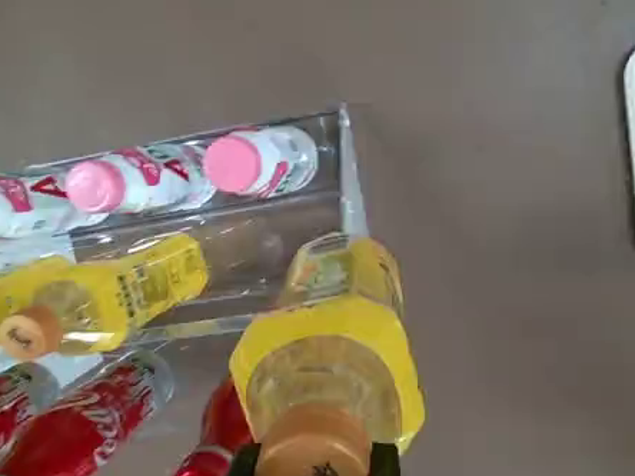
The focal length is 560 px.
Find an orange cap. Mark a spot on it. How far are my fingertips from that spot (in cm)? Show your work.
Where the fingertips would meet: at (320, 468), depth ≈ 15.6 cm
Orange cap: at (315, 449), depth ≈ 13.2 cm
Forward = object depth − fingertip depth = 13.2 − 15.6 = -2.4 cm
Right of the fingertips ≈ 0.0 cm
Down from the fingertips ≈ -1.3 cm
Total distance = √(forward² + right² + down²) = √((-2.4)² + 0.0² + (-1.3)²) = 2.7 cm
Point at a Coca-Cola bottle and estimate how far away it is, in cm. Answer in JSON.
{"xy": [70, 442], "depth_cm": 32.4}
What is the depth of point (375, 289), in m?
0.217
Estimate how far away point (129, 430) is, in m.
0.378
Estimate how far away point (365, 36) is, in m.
0.552
